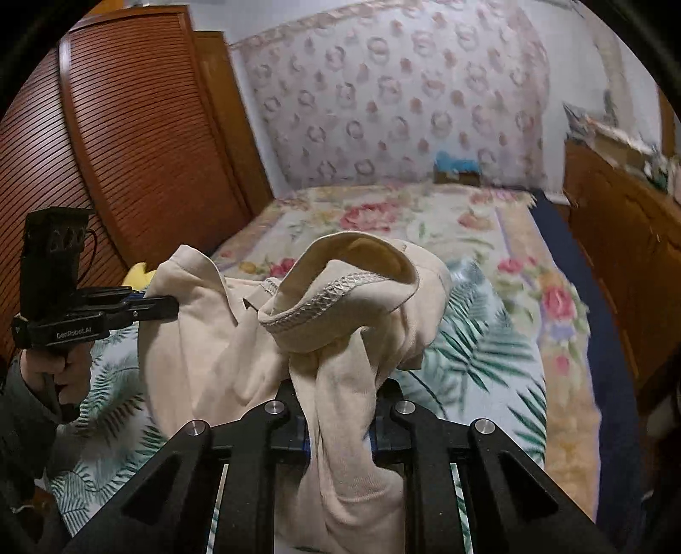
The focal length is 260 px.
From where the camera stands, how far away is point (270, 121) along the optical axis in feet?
6.14

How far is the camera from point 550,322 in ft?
1.75

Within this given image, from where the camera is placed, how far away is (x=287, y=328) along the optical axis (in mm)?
100

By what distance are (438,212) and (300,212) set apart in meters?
0.68

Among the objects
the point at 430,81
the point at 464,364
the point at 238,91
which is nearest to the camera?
the point at 464,364

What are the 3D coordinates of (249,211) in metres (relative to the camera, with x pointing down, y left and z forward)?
(-0.447, 0.515, 1.411)

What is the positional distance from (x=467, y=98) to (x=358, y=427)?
77.71 inches

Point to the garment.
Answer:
(221, 349)

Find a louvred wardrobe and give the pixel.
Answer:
[127, 141]

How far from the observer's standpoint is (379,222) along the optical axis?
3.624 ft

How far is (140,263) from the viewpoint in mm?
824

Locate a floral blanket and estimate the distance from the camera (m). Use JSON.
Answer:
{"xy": [425, 212], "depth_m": 1.092}

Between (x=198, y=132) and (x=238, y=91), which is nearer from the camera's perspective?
(x=198, y=132)

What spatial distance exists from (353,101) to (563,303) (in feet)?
5.98

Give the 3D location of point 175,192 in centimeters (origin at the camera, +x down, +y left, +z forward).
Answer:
(-42.3, 71.5, 94.4)

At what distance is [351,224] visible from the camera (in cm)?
112.9

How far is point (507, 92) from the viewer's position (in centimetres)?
112.2

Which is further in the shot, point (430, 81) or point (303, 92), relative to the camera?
point (303, 92)

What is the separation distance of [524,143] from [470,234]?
1174 mm

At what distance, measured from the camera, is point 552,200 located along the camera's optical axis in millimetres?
1366
